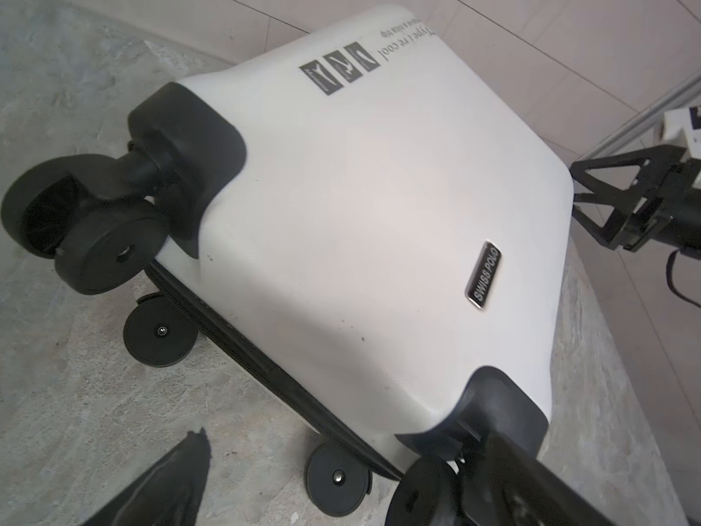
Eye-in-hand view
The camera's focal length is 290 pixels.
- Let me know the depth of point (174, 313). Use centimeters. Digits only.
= 28.9
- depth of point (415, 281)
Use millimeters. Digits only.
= 170
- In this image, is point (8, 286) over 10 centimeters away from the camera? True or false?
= true
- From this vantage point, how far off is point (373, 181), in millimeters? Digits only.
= 190
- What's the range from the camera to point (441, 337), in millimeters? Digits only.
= 161
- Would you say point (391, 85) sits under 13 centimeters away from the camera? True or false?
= false
